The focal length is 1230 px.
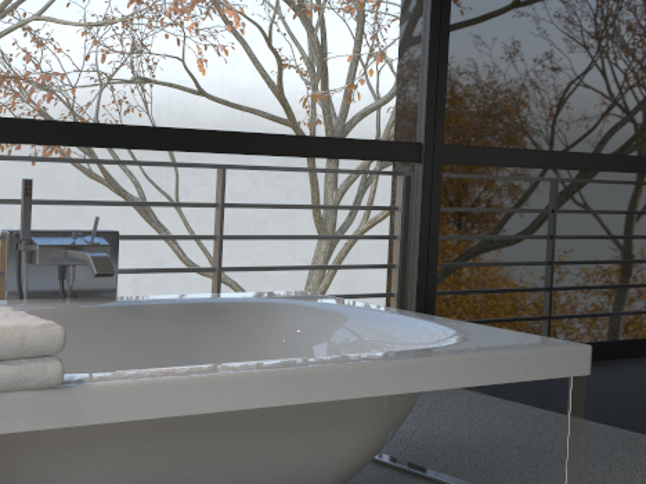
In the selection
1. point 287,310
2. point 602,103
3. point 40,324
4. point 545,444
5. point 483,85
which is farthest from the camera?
point 483,85

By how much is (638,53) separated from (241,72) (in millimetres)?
2644

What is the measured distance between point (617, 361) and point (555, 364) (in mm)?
1562

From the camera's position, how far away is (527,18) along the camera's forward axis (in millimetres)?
5171

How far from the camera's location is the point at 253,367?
2.79m

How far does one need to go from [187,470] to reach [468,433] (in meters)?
1.82

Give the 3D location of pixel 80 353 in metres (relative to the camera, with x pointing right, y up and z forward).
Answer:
(-0.73, -0.34, 3.69)

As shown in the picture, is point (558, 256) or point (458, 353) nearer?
point (458, 353)

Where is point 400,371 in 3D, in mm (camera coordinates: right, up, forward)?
(187, -314, 3003)

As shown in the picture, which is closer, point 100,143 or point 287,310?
point 287,310

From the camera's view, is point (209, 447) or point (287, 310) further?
point (287, 310)

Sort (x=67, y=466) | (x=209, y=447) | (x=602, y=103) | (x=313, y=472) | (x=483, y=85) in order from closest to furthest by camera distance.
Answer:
(x=67, y=466)
(x=209, y=447)
(x=313, y=472)
(x=602, y=103)
(x=483, y=85)

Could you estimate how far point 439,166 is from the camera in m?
5.59

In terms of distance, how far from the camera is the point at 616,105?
4824 millimetres

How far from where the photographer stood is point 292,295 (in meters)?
4.30

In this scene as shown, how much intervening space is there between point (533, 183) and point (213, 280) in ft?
11.7

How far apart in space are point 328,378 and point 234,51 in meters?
4.08

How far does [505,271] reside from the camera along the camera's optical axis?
5.28 meters

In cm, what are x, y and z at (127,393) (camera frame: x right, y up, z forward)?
(-40, -31, 253)

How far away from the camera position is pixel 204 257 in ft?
21.5

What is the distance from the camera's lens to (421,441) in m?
4.39

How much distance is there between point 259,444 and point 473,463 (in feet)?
4.09

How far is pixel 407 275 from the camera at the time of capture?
9.72 m
